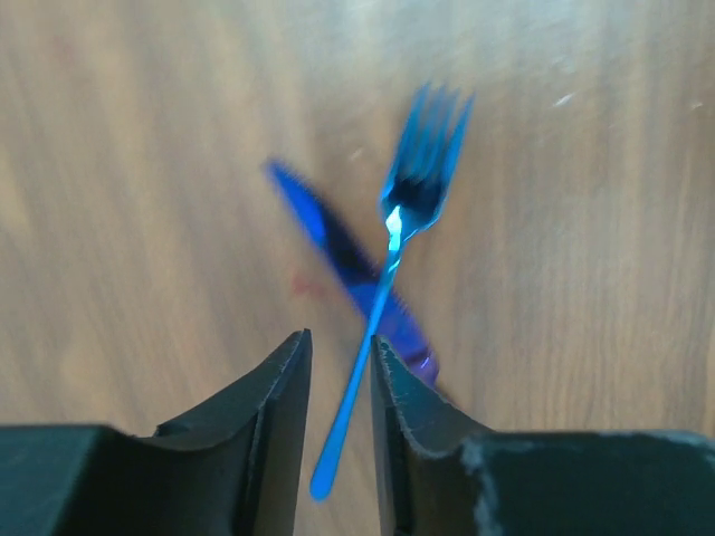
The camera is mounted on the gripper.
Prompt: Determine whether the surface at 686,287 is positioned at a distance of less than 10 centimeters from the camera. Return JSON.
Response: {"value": false}

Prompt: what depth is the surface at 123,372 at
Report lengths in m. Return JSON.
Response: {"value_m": 0.225}

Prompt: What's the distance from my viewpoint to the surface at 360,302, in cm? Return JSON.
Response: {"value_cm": 19.5}

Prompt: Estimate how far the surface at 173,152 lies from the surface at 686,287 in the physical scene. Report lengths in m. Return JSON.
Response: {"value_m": 0.221}

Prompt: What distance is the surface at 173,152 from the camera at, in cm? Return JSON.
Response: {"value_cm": 18.3}

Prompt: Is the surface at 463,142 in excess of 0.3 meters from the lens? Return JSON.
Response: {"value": false}

